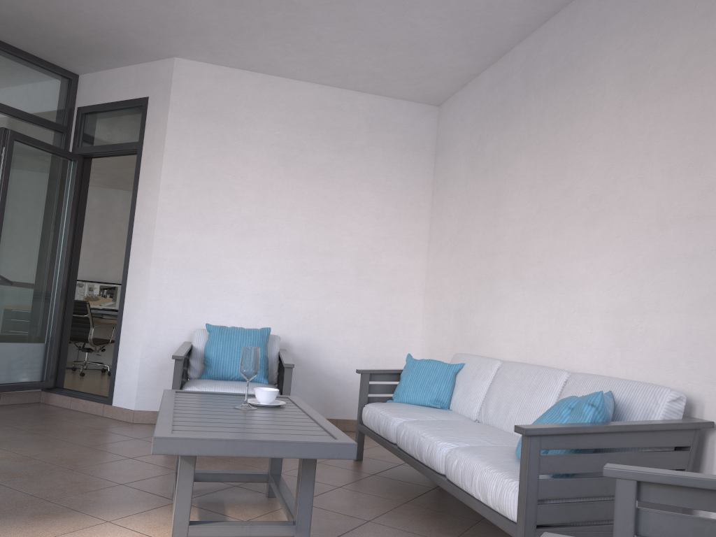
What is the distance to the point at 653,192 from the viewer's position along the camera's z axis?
2.85 metres

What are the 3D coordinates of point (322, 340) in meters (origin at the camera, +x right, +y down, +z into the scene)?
(-0.29, 0.60, 5.16)

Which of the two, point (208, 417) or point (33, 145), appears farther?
point (33, 145)

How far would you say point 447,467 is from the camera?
2.74m

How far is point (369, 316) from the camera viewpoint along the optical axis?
5284mm

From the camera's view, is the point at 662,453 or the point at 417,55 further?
the point at 417,55

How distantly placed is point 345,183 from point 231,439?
3.45m

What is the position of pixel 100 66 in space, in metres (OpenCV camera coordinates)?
(-2.21, -1.73, 5.32)

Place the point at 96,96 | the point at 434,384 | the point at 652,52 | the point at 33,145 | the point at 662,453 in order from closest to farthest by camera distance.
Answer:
1. the point at 662,453
2. the point at 652,52
3. the point at 434,384
4. the point at 33,145
5. the point at 96,96

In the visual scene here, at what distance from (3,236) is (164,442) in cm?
350

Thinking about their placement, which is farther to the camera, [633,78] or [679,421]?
[633,78]

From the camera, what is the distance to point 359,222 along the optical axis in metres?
5.31

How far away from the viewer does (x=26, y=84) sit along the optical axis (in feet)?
16.9

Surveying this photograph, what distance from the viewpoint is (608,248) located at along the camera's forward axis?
10.2 feet

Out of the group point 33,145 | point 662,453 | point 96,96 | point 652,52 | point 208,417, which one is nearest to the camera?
point 662,453

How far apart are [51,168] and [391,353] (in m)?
3.25

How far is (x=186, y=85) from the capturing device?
196 inches

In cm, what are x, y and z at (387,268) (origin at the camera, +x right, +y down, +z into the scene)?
(26, 0, 535)

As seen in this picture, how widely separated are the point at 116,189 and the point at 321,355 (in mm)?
5693

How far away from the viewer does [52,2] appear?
423cm

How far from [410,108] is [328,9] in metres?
1.65

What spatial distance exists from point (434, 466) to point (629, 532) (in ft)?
4.65

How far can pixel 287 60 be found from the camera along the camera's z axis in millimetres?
4853
